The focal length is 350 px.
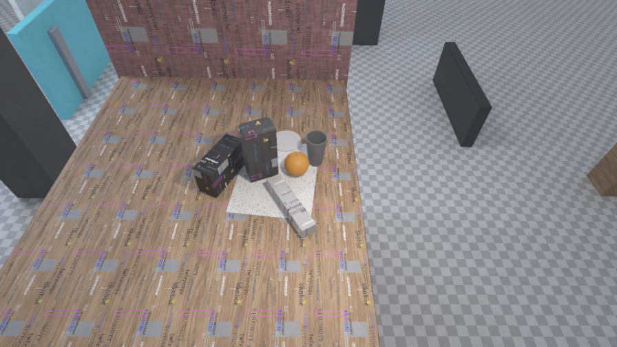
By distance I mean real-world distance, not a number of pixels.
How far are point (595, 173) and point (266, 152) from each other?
7.550ft

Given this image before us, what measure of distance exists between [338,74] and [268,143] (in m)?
0.593

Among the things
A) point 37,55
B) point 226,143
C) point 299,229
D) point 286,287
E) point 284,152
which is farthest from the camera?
point 37,55

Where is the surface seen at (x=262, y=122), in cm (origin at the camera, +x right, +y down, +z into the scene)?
(-12.5, -13.9, 96.8)

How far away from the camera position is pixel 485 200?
216.0 centimetres

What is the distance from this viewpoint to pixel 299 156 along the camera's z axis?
41.28 inches

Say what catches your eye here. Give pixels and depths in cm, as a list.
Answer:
- cup (315, 149): 105.1 cm
- box (259, 149): 98.0 cm

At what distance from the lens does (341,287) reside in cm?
85.4

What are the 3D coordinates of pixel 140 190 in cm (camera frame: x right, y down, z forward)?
(-49.3, 4.9, 103.7)

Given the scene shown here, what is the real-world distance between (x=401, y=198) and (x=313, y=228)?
1330mm

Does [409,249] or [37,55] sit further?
[37,55]

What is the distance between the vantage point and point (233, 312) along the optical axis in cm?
80.7

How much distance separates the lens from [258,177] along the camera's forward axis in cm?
106.0

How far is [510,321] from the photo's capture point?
1.674m

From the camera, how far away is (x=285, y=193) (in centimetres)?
99.5

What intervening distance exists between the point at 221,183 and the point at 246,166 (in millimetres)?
90

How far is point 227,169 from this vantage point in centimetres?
102.2

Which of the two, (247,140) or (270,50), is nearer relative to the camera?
(247,140)
